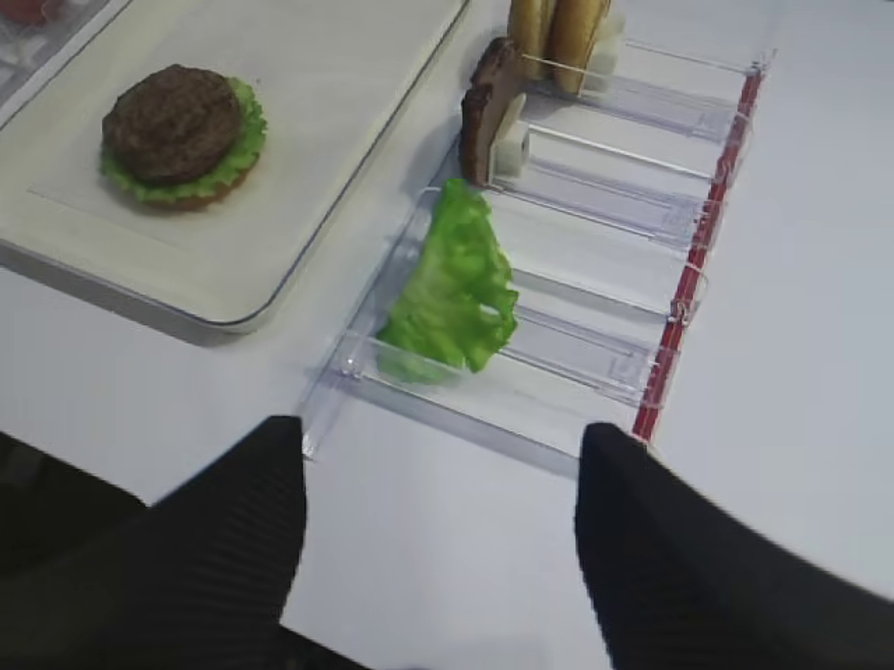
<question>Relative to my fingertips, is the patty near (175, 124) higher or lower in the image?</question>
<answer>Higher.</answer>
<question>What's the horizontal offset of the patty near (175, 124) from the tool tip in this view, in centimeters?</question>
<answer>Left by 17.7 centimeters.</answer>
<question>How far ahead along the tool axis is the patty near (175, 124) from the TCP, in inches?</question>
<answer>14.1 inches.</answer>
